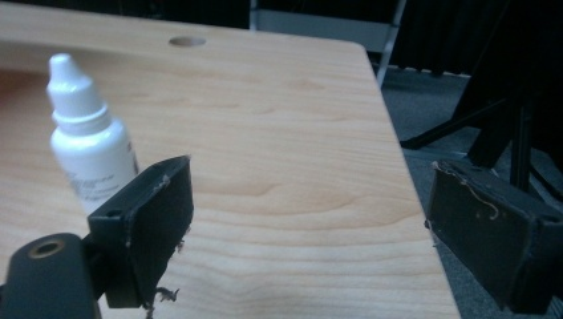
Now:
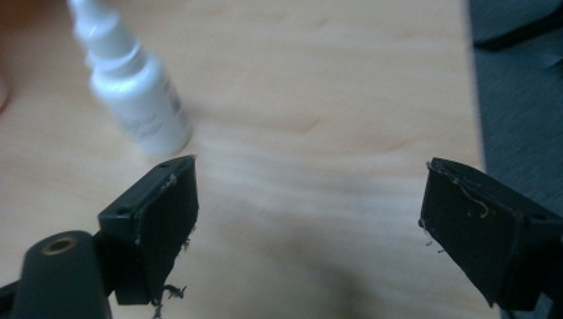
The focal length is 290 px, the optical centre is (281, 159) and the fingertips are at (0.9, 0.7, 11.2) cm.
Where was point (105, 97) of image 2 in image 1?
[61, 156]
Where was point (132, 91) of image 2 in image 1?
[92, 148]
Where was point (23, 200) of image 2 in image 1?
out of view
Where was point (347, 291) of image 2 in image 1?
out of view
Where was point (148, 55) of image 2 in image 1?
[113, 117]
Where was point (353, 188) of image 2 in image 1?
[314, 239]
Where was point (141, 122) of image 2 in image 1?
[96, 184]
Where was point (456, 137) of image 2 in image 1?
[395, 193]
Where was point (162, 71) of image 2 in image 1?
[126, 132]
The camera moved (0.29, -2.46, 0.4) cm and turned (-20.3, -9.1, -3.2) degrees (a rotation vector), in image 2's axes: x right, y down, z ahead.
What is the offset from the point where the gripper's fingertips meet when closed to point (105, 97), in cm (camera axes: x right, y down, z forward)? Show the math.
Same point in image 1: (61, 156)
Lens distortion: small
Without the rotation = (61, 156) rotated by (20.3, 9.1, 3.2) degrees = (117, 43)
Parallax in y = 43 - 97 = -54 px
Pixels from centre = 43 - 159 = -116 px
Depth = (focal length * move down - pixels from centre * move ahead) / parallax = (290 * (-2.46) - (-116) * 0.4) / (-54) = (-713.4 - (-46.4)) / (-54) = -667 / (-54) = 12.4 cm
Right of the camera = (x - centre x) * depth / focal length = (105 - 281) * 12.4 / 290 = -7.5 cm
Down from the camera = (y - centre y) * depth / focal length = (97 - 159) * 12.4 / 290 = -2.7 cm
Offset = (right, down, depth) - fingertips = (-7.5, -2.7, 12.4) - (0.9, 0.7, 11.2) = (-8.4, -3.4, 1.2) cm
Between the fingers? no
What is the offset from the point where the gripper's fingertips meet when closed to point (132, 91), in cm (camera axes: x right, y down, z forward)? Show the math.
Same point in image 1: (92, 148)
Lens distortion: small
Without the rotation = (92, 148) rotated by (20.3, 9.1, 3.2) degrees = (144, 35)
Parallax in y = 35 - 91 = -56 px
Pixels from centre = 35 - 159 = -124 px
Depth = (focal length * move down - pixels from centre * move ahead) / parallax = (290 * (-2.46) - (-124) * 0.4) / (-56) = (-713.4 - (-49.6)) / (-56) = -663.8 / (-56) = 11.9 cm
Right of the camera = (x - centre x) * depth / focal length = (132 - 281) * 11.9 / 290 = -6.1 cm
Down from the camera = (y - centre y) * depth / focal length = (91 - 159) * 11.9 / 290 = -2.8 cm
Offset = (right, down, depth) - fingertips = (-6.1, -2.8, 11.9) - (0.9, 0.7, 11.2) = (-7.0, -3.5, 0.7) cm
Between the fingers? no
